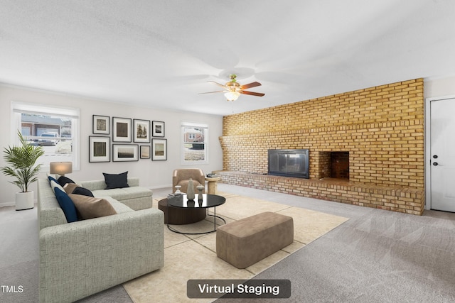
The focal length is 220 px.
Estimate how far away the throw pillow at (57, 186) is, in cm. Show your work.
Edges: (50, 180), (64, 193)
Physical size ≈ 22.4 cm
Apparent size = √((64 - 50)² + (193 - 180)²) = 19 px
Depth = focal length · physical size / apparent size = 220 · 22.4 / 19 = 259.4 cm
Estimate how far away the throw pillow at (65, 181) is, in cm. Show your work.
Edges: (58, 183), (72, 180)
Physical size ≈ 20.7 cm
Apparent size = √((72 - 58)² + (183 - 180)²) = 14 px
Depth = focal length · physical size / apparent size = 220 · 20.7 / 14 = 325.3 cm
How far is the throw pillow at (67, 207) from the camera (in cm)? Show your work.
Edges: (57, 187), (74, 222)
Physical size ≈ 33.4 cm
Apparent size = √((74 - 57)² + (222 - 187)²) = 39 px
Depth = focal length · physical size / apparent size = 220 · 33.4 / 39 = 188.4 cm
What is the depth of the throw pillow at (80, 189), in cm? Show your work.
Edges: (63, 188), (91, 191)
Physical size ≈ 31.4 cm
Apparent size = √((91 - 63)² + (191 - 188)²) = 28 px
Depth = focal length · physical size / apparent size = 220 · 31.4 / 28 = 246.7 cm
